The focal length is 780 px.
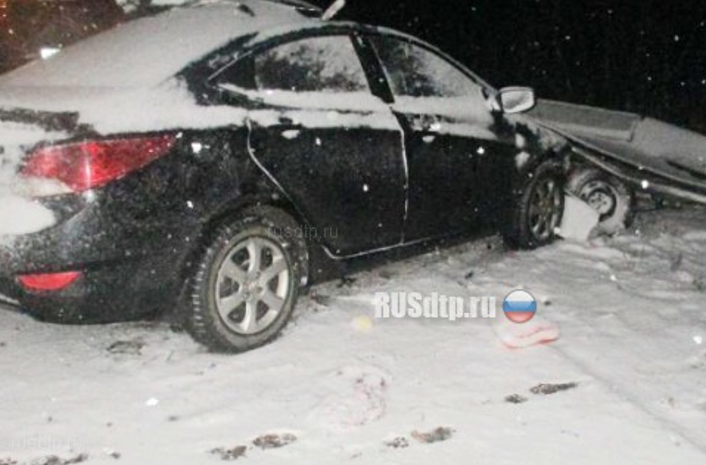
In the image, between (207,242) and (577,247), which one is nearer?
(207,242)

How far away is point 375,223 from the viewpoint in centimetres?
432

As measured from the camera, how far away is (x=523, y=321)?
434cm

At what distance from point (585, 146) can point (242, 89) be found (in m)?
3.81

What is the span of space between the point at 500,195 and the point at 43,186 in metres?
3.04

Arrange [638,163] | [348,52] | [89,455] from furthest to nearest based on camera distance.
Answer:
[638,163] > [348,52] > [89,455]

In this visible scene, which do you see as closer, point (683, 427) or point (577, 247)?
point (683, 427)

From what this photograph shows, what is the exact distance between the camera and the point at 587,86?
1164cm

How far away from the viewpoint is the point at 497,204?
5.19 m

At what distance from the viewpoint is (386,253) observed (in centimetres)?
446

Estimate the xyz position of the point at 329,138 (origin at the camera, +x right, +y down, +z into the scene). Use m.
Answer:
(-0.12, -0.48, 3.98)

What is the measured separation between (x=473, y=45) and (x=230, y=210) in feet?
34.8

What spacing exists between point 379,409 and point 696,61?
919 cm

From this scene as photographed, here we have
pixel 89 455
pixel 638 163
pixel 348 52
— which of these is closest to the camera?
pixel 89 455

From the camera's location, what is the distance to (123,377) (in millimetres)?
3639

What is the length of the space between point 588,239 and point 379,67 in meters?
2.44

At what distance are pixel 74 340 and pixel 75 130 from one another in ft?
4.42

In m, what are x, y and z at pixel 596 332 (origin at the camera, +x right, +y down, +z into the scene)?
(1.32, 0.54, 4.25)

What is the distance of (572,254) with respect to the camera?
555cm

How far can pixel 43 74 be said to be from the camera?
12.9ft

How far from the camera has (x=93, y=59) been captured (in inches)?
157

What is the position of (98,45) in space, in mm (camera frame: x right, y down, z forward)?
(-1401, -1028, 4237)

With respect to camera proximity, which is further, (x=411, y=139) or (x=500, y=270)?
(x=500, y=270)
